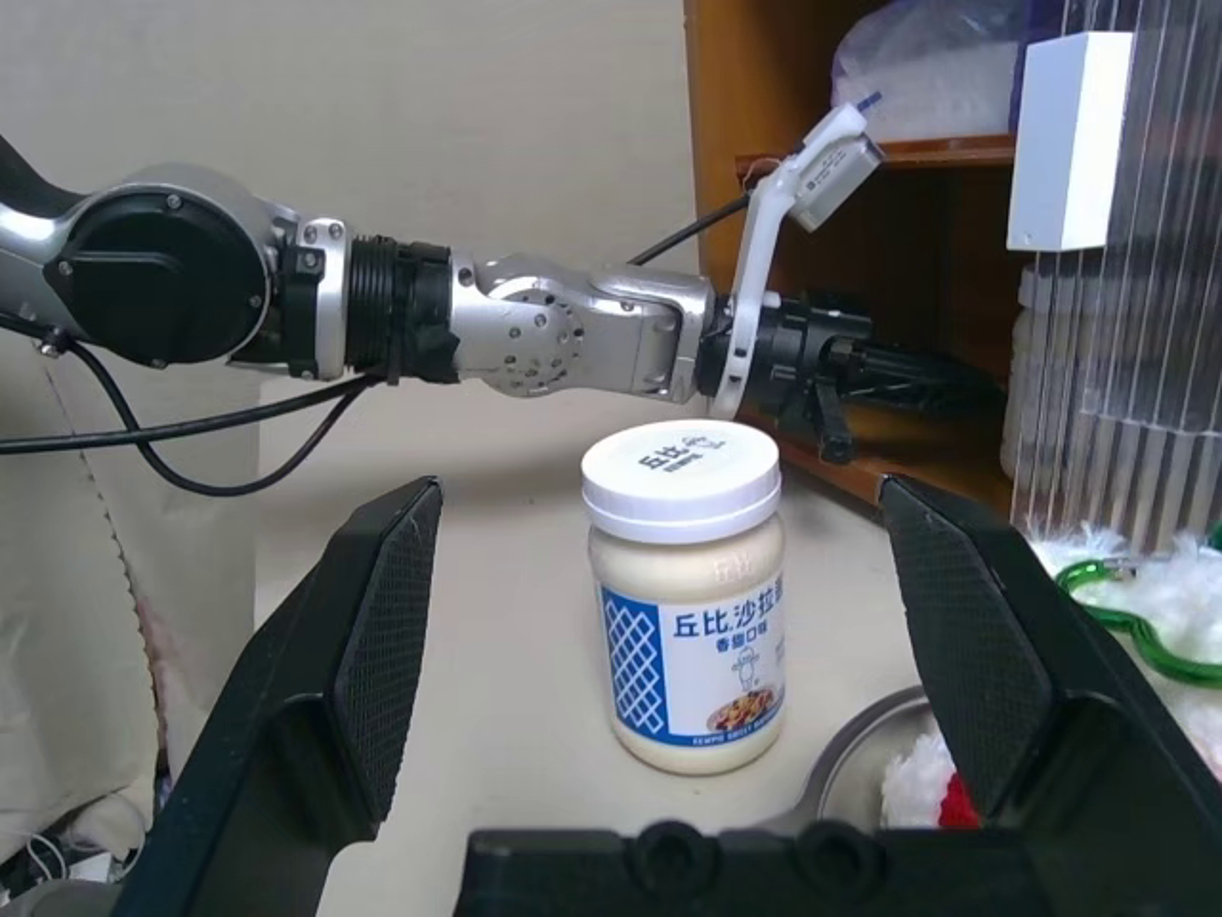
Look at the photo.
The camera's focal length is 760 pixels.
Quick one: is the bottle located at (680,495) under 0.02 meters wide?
no

